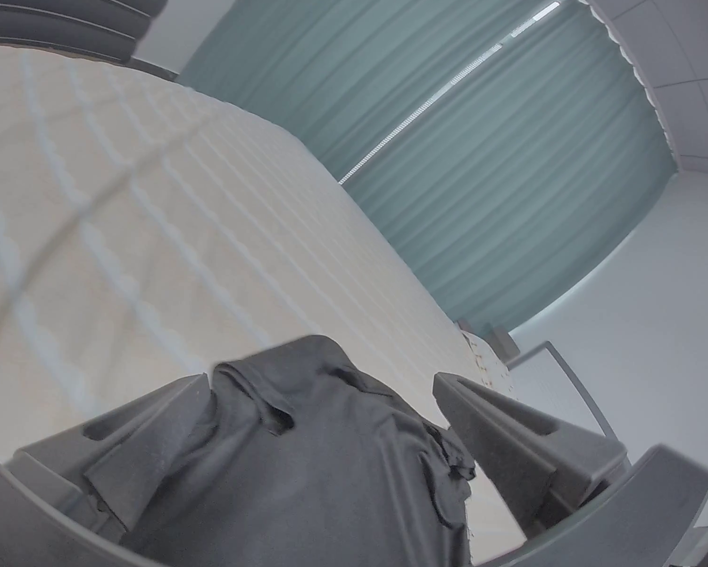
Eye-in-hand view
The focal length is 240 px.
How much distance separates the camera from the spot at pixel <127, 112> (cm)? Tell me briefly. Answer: I'd estimate 20 cm.
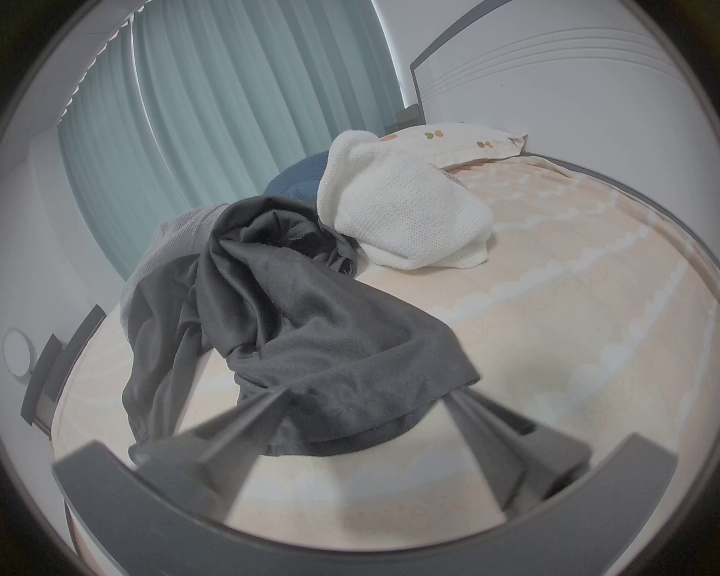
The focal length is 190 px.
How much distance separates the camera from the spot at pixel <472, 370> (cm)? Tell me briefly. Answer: I'd estimate 8 cm.
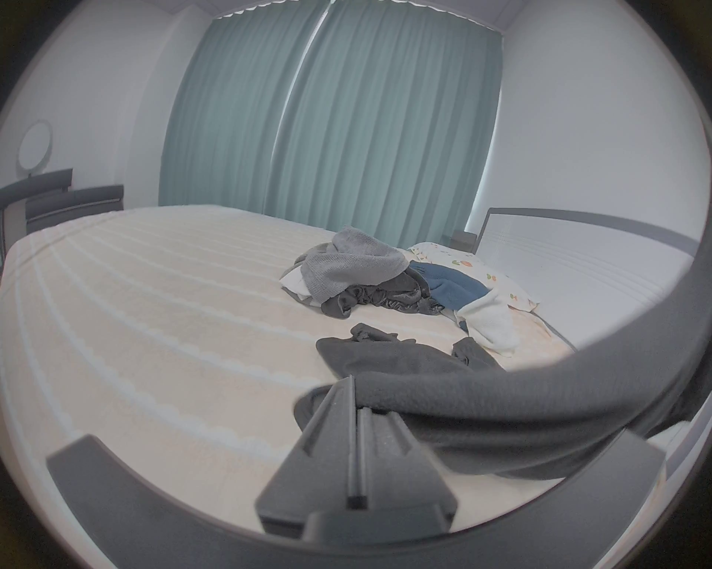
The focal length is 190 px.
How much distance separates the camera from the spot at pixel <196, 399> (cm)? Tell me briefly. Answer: I'd estimate 13 cm.
